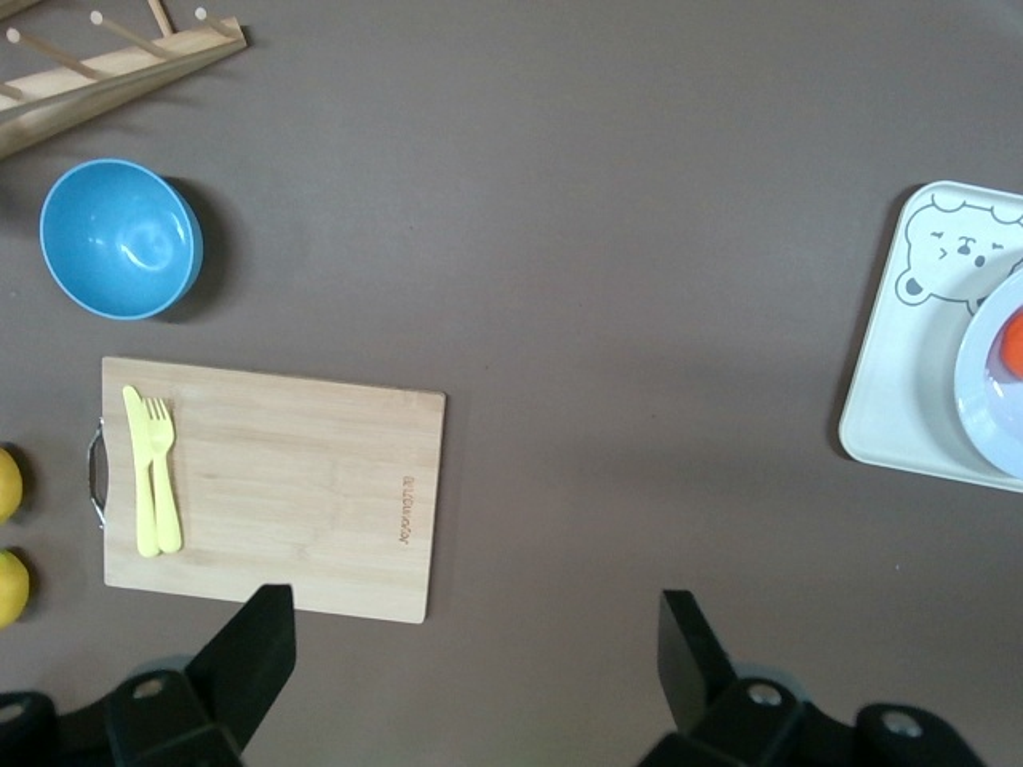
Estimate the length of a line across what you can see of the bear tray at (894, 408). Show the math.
True span ≈ 26.9 cm
Edges: (928, 473), (981, 187)
Span in the image = √((981 - 928)² + (473 - 187)²) = 291 px
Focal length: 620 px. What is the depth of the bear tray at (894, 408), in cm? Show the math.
Distance from the camera = focal length × true span / span in the image = 620 × 26.9 / 291 = 57.3 cm
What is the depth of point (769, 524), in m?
0.615
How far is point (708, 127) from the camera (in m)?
0.555
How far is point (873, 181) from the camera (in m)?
0.561
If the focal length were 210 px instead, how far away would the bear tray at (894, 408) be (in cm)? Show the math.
Distance from the camera = focal length × true span / span in the image = 210 × 26.9 / 291 = 19.4 cm
